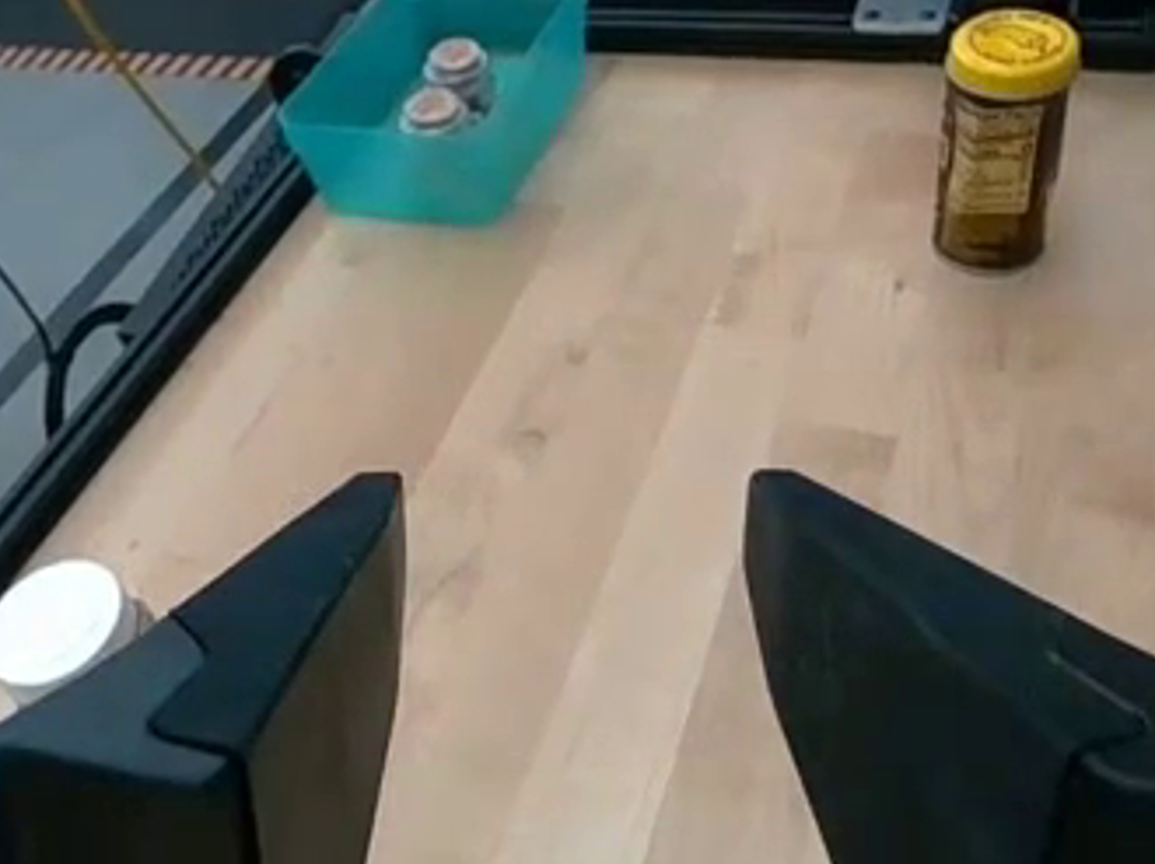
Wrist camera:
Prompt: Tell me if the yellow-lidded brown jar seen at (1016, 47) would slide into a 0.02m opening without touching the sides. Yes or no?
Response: No

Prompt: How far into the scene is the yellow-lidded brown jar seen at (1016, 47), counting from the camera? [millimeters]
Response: 459

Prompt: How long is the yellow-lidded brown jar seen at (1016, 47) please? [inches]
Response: 4.5

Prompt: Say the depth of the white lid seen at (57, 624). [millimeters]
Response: 344

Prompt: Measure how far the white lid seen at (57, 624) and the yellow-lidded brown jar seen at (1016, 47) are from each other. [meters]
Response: 0.421

